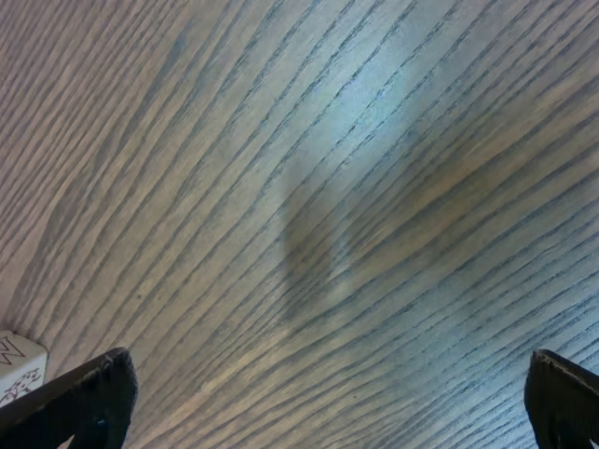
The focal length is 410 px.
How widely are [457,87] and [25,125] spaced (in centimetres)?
20.9

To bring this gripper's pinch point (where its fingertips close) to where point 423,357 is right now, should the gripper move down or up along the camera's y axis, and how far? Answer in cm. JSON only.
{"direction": "down", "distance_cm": 2.4}

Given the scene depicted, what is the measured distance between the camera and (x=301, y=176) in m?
0.175

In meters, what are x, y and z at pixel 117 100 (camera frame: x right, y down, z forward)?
(-0.084, -0.058, 0.195)

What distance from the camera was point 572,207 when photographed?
145 millimetres

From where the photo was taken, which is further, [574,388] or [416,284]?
[416,284]

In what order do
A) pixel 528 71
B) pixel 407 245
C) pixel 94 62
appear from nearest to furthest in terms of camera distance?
pixel 528 71
pixel 407 245
pixel 94 62

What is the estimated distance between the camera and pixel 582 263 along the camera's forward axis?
0.148 meters

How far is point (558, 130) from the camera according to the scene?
0.464 feet

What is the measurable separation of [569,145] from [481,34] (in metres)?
0.052

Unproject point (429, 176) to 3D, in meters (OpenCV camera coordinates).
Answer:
(0.052, -0.019, 0.159)

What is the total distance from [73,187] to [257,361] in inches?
5.05

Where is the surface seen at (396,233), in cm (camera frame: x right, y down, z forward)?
(4.1, 0.4, 16.8)

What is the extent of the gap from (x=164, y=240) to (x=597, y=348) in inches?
7.74

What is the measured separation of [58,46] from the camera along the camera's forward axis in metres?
0.199

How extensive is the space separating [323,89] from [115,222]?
12.4cm

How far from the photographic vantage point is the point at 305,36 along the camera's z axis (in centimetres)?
16.2

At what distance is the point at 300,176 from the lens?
17.5 centimetres

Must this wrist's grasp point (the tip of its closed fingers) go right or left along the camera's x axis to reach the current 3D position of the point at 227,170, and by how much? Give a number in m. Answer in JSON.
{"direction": "left", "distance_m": 0.038}

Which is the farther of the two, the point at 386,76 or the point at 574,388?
the point at 386,76

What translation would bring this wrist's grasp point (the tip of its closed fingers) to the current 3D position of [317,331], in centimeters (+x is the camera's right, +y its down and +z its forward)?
(0.2, 1.5, 9.4)

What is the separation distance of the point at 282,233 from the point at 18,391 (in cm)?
17.8

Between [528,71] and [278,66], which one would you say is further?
[278,66]

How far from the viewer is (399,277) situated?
0.171m

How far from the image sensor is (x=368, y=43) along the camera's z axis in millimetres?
155

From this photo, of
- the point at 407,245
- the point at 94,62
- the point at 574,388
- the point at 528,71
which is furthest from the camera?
the point at 94,62

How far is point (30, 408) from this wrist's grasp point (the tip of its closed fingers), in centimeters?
5.7
